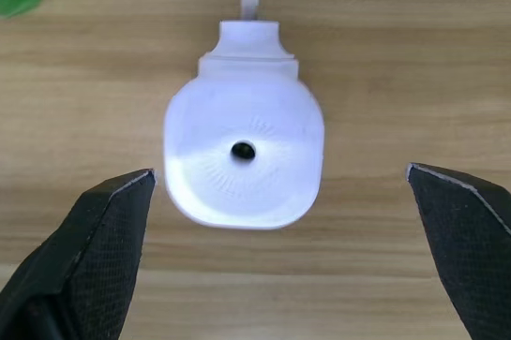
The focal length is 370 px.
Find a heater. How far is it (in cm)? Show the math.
Position in the image: (244, 157)
Edge pixels: (171, 101), (316, 101)
Apparent span = 316 - 171 = 145 px
Real span ≈ 4.7 cm
Depth = focal length * real span / apparent span = 370 * 4.7 / 145 = 12.0 cm
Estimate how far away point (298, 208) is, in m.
0.118
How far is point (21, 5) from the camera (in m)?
0.139
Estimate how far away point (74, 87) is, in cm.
15.5
